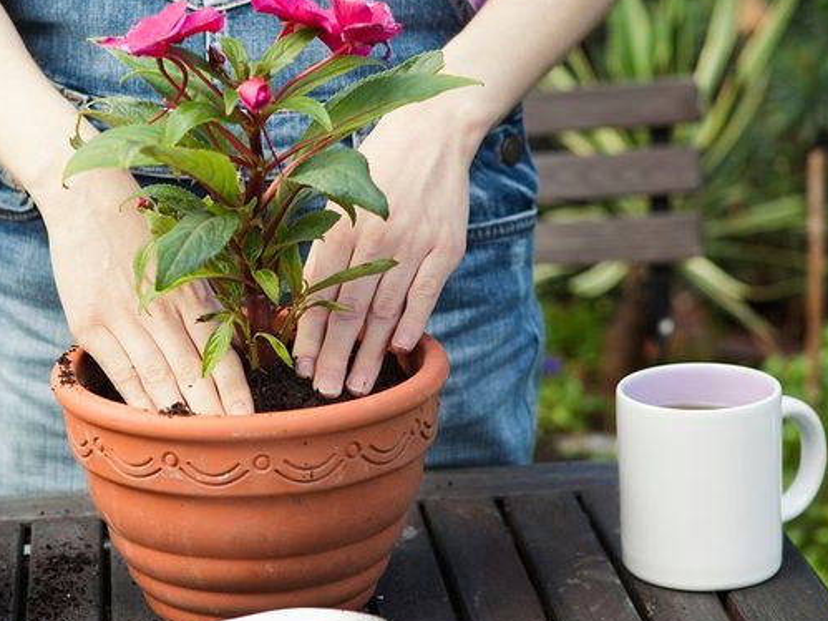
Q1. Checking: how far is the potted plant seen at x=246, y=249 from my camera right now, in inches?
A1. approximately 43 in

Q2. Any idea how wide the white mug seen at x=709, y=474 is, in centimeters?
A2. approximately 9 cm

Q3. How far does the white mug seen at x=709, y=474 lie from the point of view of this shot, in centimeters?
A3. approximately 113 cm

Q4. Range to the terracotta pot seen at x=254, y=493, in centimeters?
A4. approximately 106 cm

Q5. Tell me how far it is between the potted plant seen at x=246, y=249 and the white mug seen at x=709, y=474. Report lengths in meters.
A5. approximately 0.24 m

